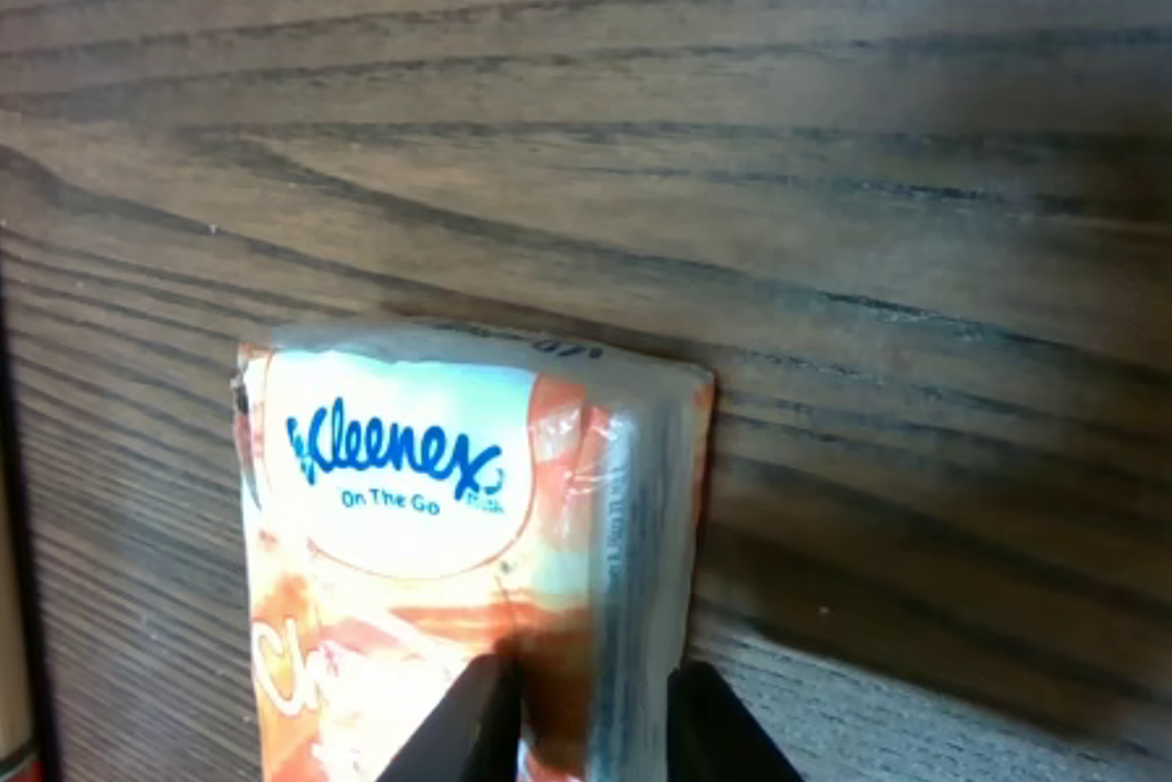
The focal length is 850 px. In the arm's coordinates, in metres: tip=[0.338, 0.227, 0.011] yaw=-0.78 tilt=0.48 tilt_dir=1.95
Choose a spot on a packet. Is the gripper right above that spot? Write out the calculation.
Packet: at (477, 456)
Where the gripper would land: (597, 703)
Error right in the picture ≈ -0.010 m
Error up in the picture ≈ 0.029 m
Picture right, in the arm's axes = (cos(yaw), sin(yaw)) = (cos(-0.78), sin(-0.78)) = (0.711, -0.703)
Picture up, in the arm's axes = (-sin(yaw), cos(yaw)) = (0.703, 0.711)
Move = error right × picture right + error up × picture up = -0.010 × (0.711, -0.703) + 0.029 × (0.703, 0.711) = (0.013, 0.028) m
Goal = tip + move = (0.338, 0.227) + (0.013, 0.028) = (0.351, 0.255) m
Length of the move = √(0.013² + 0.028²) = 0.031 m
Lined up (within 0.02 m)? 0.031 ≥ 0.02, so no
